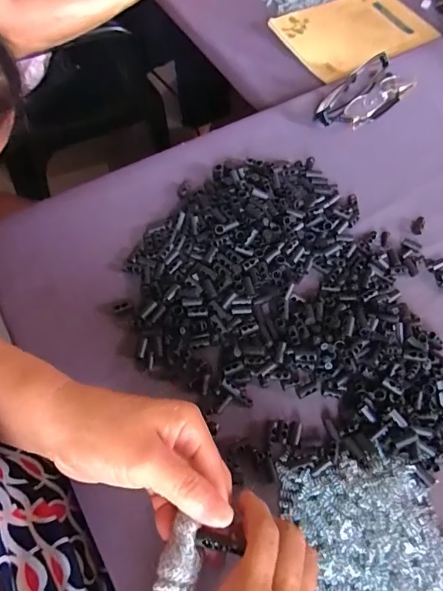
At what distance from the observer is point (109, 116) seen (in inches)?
33.49

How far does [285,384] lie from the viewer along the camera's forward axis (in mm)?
353

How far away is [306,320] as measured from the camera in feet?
1.187

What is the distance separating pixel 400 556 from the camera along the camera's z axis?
0.289 m

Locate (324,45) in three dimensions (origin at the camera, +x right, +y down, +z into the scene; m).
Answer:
(0.142, -0.345, 0.574)

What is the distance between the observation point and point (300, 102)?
0.509m

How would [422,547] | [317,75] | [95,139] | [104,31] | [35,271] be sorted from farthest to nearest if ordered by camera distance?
[95,139]
[104,31]
[317,75]
[35,271]
[422,547]

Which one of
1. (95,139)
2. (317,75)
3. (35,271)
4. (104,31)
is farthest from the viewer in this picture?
(95,139)

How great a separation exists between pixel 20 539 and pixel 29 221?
0.883 feet

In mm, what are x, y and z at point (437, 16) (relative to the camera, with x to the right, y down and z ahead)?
(323, -417, 622)

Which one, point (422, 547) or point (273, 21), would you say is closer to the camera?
point (422, 547)

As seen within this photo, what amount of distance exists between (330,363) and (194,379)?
0.379 ft

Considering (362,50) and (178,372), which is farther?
(362,50)

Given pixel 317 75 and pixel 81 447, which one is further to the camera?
pixel 317 75

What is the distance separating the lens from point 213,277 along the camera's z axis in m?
0.379

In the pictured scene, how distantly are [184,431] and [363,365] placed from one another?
172 millimetres

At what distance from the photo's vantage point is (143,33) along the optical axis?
70.9 centimetres

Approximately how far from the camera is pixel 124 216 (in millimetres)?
418

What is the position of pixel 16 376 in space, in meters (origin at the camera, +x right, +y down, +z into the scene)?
(-0.128, 0.051, 0.259)

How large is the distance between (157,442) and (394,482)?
190 millimetres

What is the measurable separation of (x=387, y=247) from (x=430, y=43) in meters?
0.377

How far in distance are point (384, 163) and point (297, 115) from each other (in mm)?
119

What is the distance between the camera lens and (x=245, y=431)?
34.1 cm
